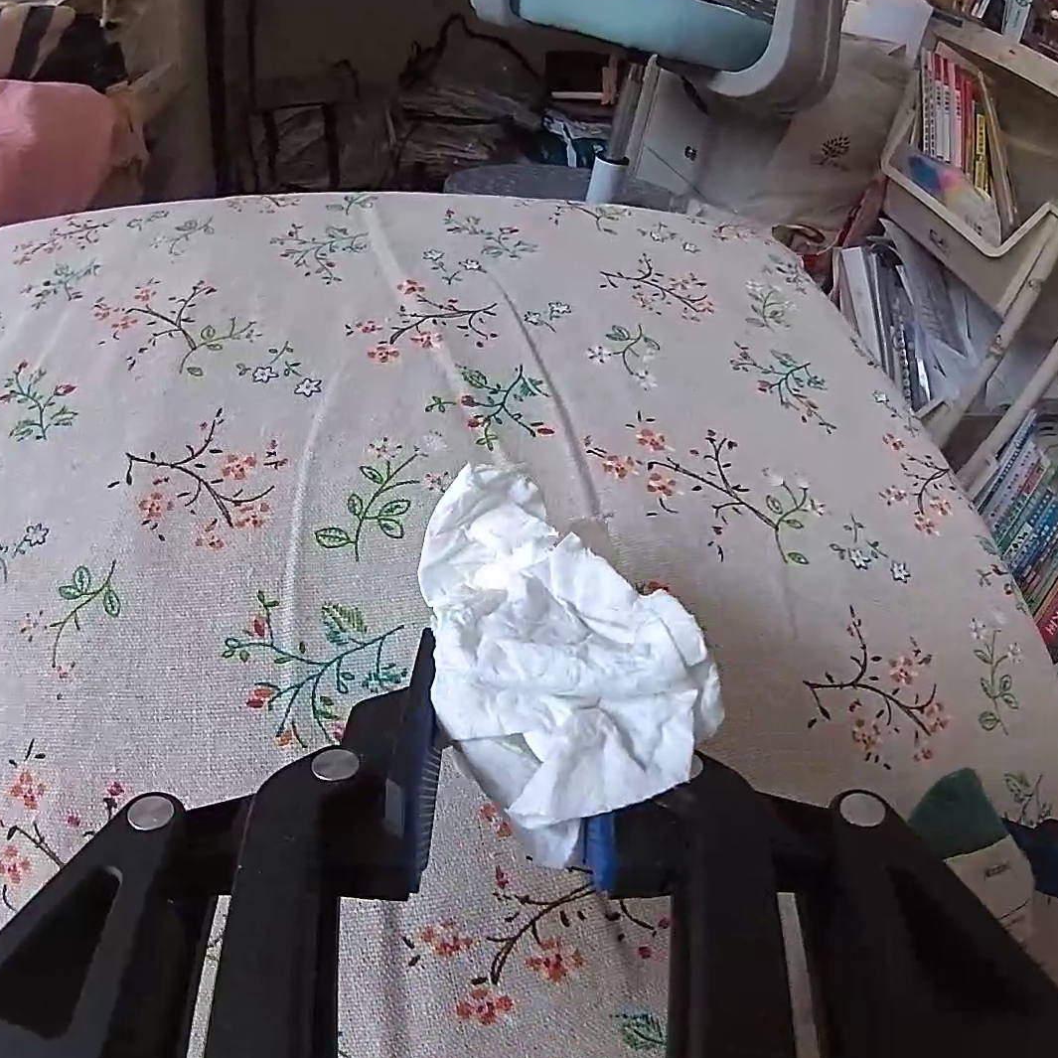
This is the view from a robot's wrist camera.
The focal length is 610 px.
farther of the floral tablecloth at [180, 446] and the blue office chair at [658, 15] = blue office chair
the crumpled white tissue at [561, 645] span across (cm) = 3.7
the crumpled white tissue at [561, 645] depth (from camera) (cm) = 9.1
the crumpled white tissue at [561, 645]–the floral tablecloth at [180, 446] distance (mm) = 141
